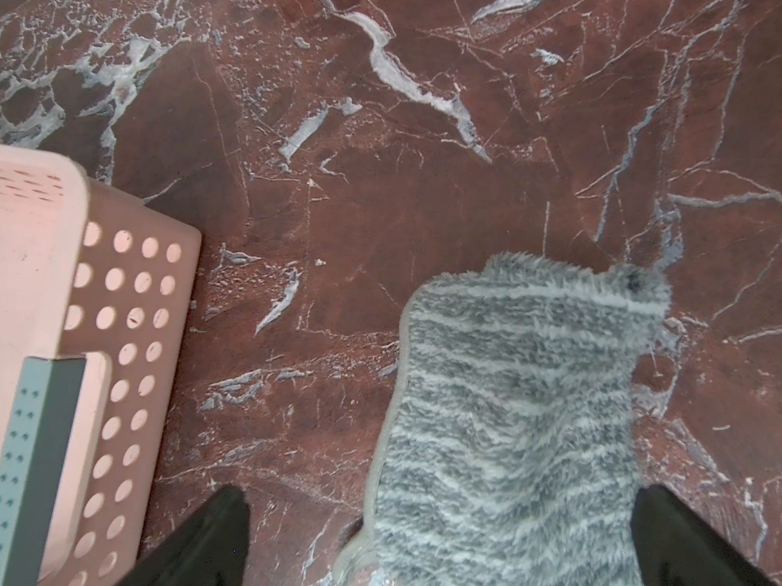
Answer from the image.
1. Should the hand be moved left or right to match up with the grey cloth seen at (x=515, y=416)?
That's right.
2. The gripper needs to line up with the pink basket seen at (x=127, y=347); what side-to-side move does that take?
Should be 13.5 centimeters left.
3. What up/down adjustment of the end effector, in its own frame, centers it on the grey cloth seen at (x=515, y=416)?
You'd move 2.6 centimeters down.
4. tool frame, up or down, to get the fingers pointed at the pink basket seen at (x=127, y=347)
You'd move down.
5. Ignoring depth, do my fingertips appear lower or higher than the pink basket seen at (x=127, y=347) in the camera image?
The fingertips are lower in the camera image.
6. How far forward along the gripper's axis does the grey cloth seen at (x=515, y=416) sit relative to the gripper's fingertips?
Roughly 5.1 centimeters.
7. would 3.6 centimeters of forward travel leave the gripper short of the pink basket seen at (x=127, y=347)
yes
